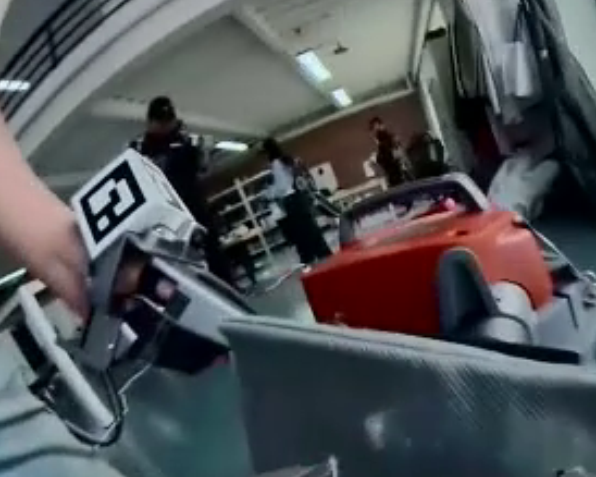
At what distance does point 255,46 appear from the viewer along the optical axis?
3.962 meters

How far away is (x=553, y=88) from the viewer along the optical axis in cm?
113.1

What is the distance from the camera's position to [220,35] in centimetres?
355.2

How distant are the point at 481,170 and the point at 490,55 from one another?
2.083 ft

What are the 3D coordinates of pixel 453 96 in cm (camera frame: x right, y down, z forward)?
(101.6, -105.9, 214.0)

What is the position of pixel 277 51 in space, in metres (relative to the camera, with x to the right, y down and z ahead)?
(-0.371, -2.266, 4.090)

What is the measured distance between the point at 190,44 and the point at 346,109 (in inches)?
109.55

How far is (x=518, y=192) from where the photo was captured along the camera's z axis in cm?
145.0

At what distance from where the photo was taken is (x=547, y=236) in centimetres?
118.8

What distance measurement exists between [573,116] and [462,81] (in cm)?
80.8

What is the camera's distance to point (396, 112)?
5271 mm

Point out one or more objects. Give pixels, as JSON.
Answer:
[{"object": "dust bag", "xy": [483, 417]}, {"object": "vacuum cleaner", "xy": [418, 264]}]

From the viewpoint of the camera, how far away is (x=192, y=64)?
12.657ft

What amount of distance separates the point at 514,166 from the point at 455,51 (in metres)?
0.804

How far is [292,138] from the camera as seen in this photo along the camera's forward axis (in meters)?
5.698
